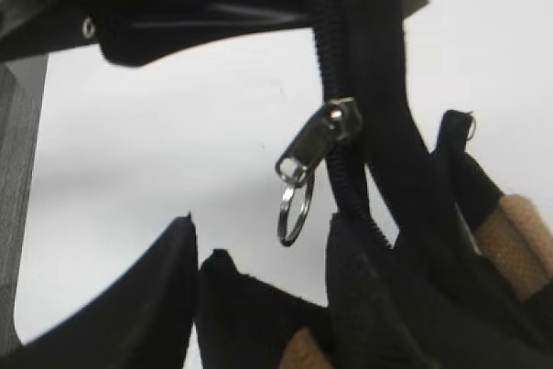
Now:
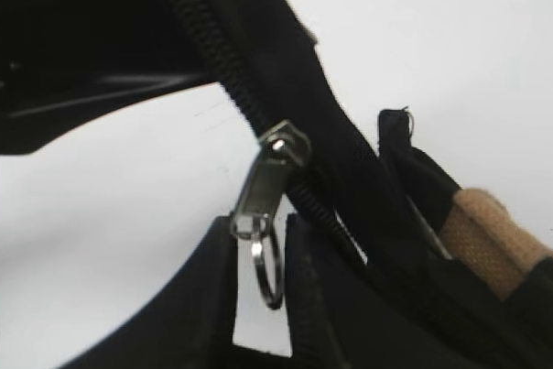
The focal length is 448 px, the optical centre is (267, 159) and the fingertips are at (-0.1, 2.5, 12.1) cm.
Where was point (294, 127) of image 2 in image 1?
[355, 106]
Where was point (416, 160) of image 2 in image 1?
[470, 161]
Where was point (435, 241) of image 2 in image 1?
[469, 238]
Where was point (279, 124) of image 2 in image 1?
[345, 99]
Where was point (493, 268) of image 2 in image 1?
[521, 270]
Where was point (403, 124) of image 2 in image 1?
[464, 128]
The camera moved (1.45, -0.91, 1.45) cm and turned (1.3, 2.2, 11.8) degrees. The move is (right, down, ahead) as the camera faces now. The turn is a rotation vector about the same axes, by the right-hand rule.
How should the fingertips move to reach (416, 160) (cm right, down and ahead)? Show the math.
Match in image 1: (470, 161)
Lens distortion: small
Without the rotation = (470, 161) rotated by (-1.3, -2.2, -11.8) degrees = (447, 132)
Shift in x = 447 - 416 = 31 px
Pixels from centre = 447 - 267 = 180 px
Depth = (focal length * move right - pixels from centre * move ahead) / shift = (448 * 1.45 - 180 * 1.45) / 31 = (649.6 - 261) / 31 = 388.6 / 31 = 12.5 cm
Right of the camera = (x - centre x) * depth / focal length = (416 - 267) * 12.5 / 448 = 4.2 cm
Down from the camera = (y - centre y) * depth / focal length = (160 - 159) * 12.5 / 448 = 0.0 cm
From the fingertips = (right, down, depth) - fingertips = (4.2, 0.0, 12.5) - (-0.1, 2.5, 12.1) = (4.3, -2.5, 0.4) cm
Between the fingers? no
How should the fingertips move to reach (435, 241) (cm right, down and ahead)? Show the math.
Match in image 1: (469, 238)
Lens distortion: small
Without the rotation = (469, 238) rotated by (-1.3, -2.2, -11.8) degrees = (462, 206)
Shift in y = 206 - 241 = -35 px
Pixels from centre = 206 - 159 = 47 px
Depth = (focal length * move down - pixels from centre * move ahead) / shift = (448 * (-0.91) - 47 * 1.45) / (-35) = (-407.68 - 68.15) / (-35) = -475.83 / (-35) = 13.6 cm
Right of the camera = (x - centre x) * depth / focal length = (435 - 267) * 13.6 / 448 = 5.1 cm
Down from the camera = (y - centre y) * depth / focal length = (241 - 159) * 13.6 / 448 = 2.5 cm
From the fingertips = (right, down, depth) - fingertips = (5.1, 2.5, 13.6) - (-0.1, 2.5, 12.1) = (5.2, 0.0, 1.5) cm
Between the fingers? no
